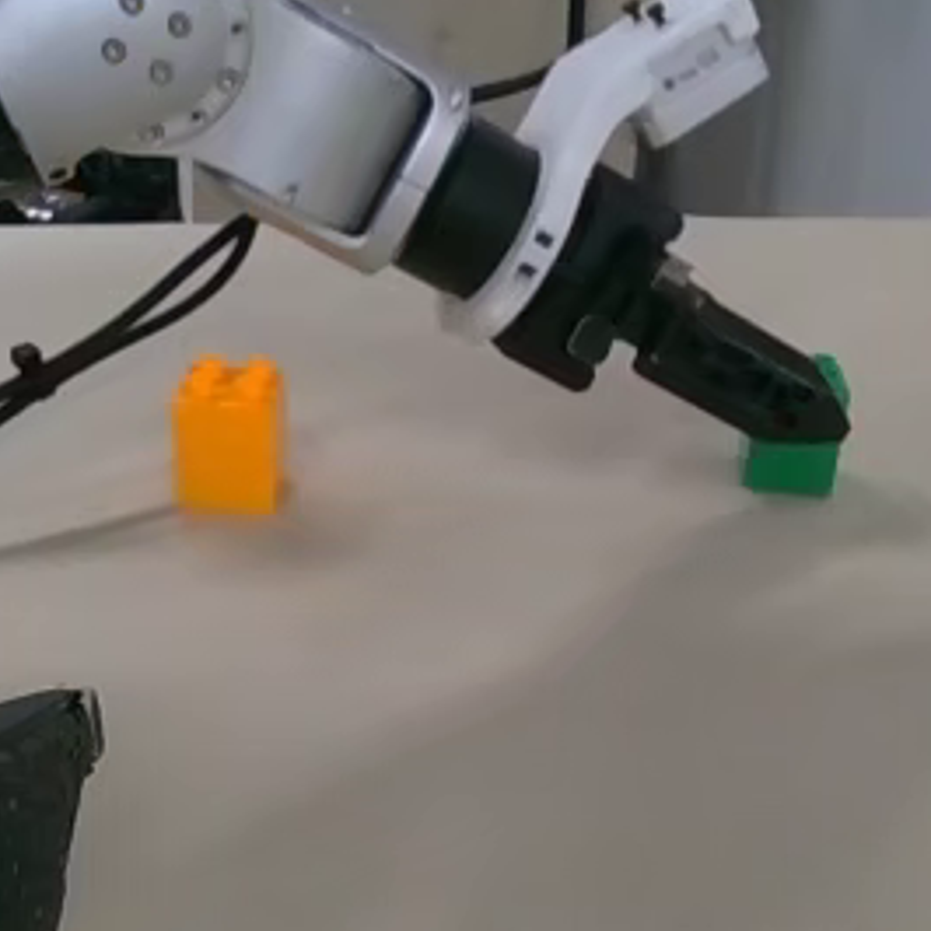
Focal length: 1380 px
A cursor meant for the green cube near 782,470 was placed on the orange-yellow cube near 229,414 by mistake. Which direction, as seen in this photo, corrects it: left or right?
right
Compared with the spot now at the image centre, does the orange-yellow cube near 229,414 slip out of the picture earlier or later when the camera turns right?
earlier
